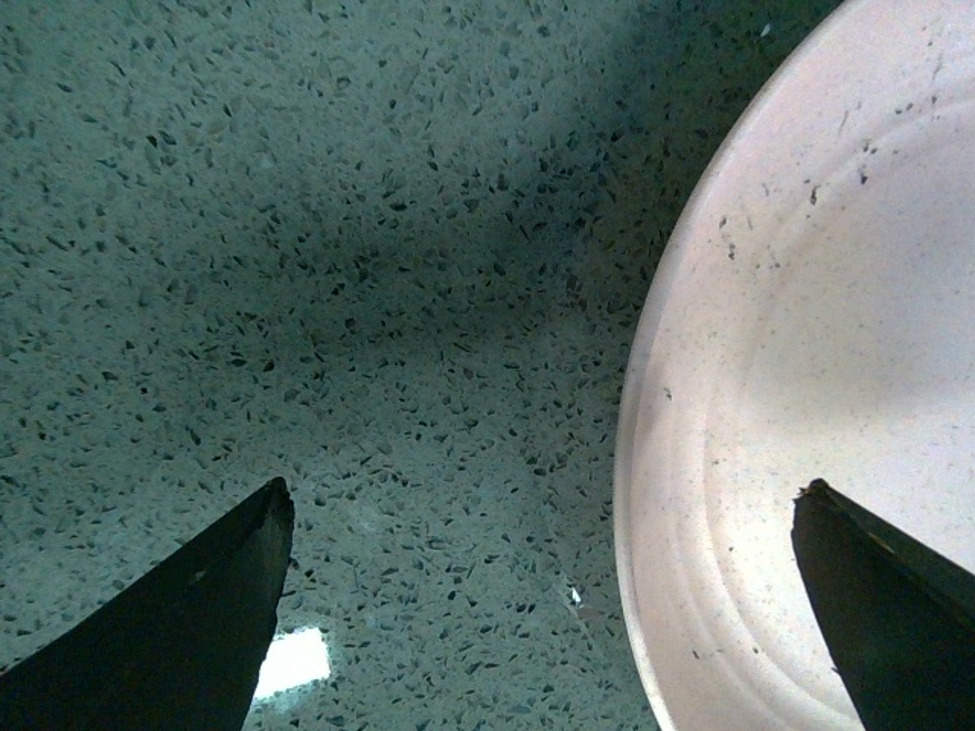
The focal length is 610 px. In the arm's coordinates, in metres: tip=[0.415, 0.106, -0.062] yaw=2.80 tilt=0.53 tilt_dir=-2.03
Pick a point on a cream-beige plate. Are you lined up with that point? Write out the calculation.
Cream-beige plate: at (803, 349)
Going straight down, the gripper lands at: (515, 471)
Error right in the image ≈ 0.064 m
Error up in the image ≈ 0.029 m
Image right, in the arm's axes = (cos(yaw), sin(yaw)) = (cos(2.80), sin(2.80)) = (-0.942, 0.335)
Image up, in the arm's axes = (-sin(yaw), cos(yaw)) = (-0.335, -0.942)
Move = error right · image right + error up · image up = 0.064 · (-0.942, 0.335) + 0.029 · (-0.335, -0.942) = (-0.070, -0.006) m
Goal = tip + move = (0.415, 0.106) + (-0.070, -0.006) = (0.345, 0.100) m
Distance to move = √((-0.070)² + (-0.006)²) = 0.070 m
Lined up (within 0.02 m)? 0.070 ≥ 0.02, so no
